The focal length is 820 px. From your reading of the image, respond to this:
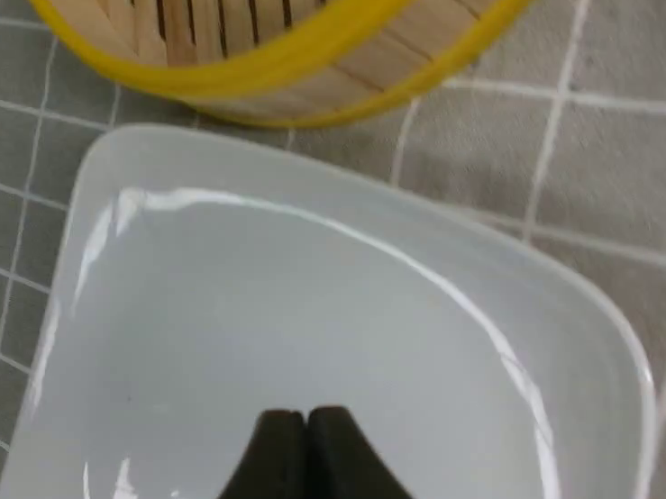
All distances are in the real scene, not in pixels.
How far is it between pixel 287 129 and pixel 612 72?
0.115 metres

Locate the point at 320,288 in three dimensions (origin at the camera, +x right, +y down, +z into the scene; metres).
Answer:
(-0.005, 0.014, 0.298)

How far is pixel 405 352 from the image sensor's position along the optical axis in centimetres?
28.1

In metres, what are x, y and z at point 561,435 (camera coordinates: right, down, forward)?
(0.068, 0.056, 0.251)

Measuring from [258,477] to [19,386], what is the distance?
13.46 inches

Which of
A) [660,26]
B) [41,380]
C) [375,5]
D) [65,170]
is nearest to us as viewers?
[375,5]

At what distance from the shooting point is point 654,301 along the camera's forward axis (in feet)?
0.824

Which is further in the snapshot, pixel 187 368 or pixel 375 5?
pixel 187 368

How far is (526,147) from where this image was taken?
274 mm

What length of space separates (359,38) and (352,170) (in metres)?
0.069

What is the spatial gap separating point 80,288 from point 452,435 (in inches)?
6.84

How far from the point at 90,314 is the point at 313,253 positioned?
11.2 cm

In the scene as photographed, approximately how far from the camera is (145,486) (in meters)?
0.335

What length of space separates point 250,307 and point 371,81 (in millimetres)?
98

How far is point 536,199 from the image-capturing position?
27.0 centimetres

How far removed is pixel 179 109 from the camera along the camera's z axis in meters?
0.350

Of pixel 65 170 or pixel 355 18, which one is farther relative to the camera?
pixel 65 170

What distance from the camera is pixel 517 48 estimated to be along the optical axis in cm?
27.8

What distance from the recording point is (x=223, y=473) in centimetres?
31.6

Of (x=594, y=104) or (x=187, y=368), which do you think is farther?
(x=187, y=368)

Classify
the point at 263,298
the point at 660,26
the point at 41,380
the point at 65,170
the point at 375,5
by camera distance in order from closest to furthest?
the point at 375,5 < the point at 660,26 < the point at 263,298 < the point at 41,380 < the point at 65,170

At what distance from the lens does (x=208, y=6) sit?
30.8cm

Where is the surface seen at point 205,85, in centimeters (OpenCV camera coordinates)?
(-4.0, -5.2, 25.9)
